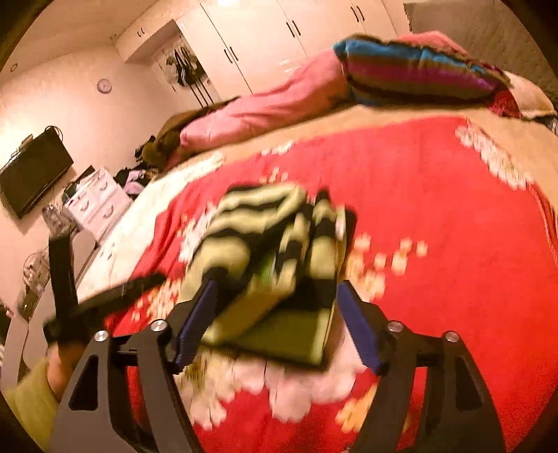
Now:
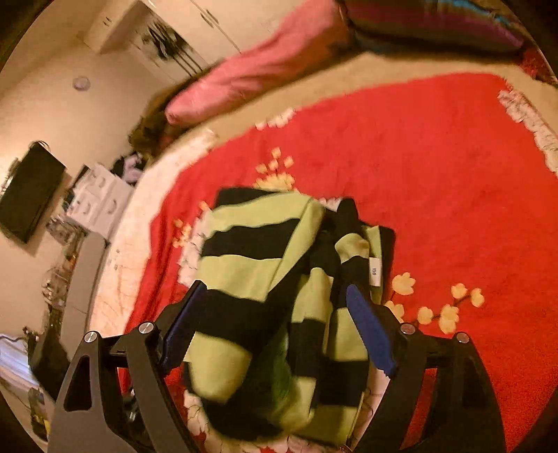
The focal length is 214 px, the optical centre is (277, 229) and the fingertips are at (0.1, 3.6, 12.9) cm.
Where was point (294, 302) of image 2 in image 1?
[280, 239]
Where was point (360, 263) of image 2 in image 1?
[328, 225]
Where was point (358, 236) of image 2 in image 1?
[329, 209]
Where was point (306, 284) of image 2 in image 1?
[290, 227]
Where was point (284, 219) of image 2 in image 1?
[277, 198]
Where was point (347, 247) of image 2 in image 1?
[320, 213]
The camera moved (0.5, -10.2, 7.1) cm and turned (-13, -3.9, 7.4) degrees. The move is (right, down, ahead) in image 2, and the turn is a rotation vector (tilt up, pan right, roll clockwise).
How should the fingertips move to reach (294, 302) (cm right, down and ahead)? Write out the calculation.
Same point in image 1: (280, 239)
Lens distortion: small
Corrected for the turn = (280, 239) rotated by (13, 3.9, -7.4) degrees = (293, 189)
Disparity in y = 189 - 302 = -113 px
Pixels from centre = 189 - 229 = -40 px
Depth = (focal length · move down - pixels from centre · move ahead) / disparity = (214 · (-10.2) - (-40) · 7.1) / (-113) = (-2182.8 - (-284)) / (-113) = -1898.8 / (-113) = 16.8 cm
Right of the camera ≈ 1.4 cm
Down from the camera ≈ 6.0 cm
From the fingertips = (right, down, depth) - fingertips = (1.4, 6.0, 16.8) - (0.1, 3.6, 12.9) = (1.3, 2.4, 3.9) cm
Between the fingers? no
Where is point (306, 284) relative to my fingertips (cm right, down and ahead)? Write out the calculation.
Same point in image 1: (290, 227)
Lens distortion: small
Corrected for the turn = (290, 227) rotated by (13, 3.9, -7.4) degrees = (302, 175)
Disparity in y = 175 - 284 = -109 px
Pixels from centre = 175 - 229 = -54 px
Depth = (focal length · move down - pixels from centre · move ahead) / disparity = (214 · (-10.2) - (-54) · 7.1) / (-109) = (-2182.8 - (-383.4)) / (-109) = -1799.4 / (-109) = 16.5 cm
Right of the camera ≈ 2.3 cm
Down from the camera ≈ 4.4 cm
From the fingertips = (right, down, depth) - fingertips = (2.3, 4.4, 16.5) - (0.1, 3.6, 12.9) = (2.2, 0.8, 3.6) cm
Between the fingers? no
